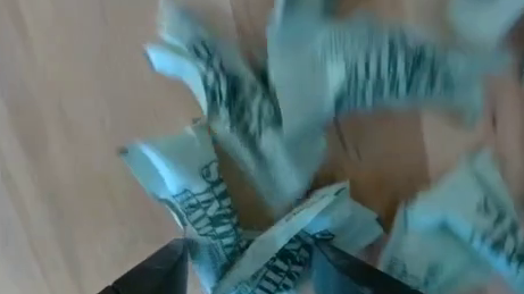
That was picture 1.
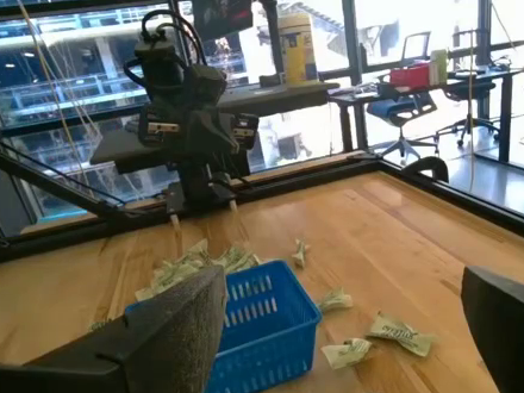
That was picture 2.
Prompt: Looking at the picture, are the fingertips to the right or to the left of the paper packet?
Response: Left

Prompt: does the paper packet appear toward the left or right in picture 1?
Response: Left

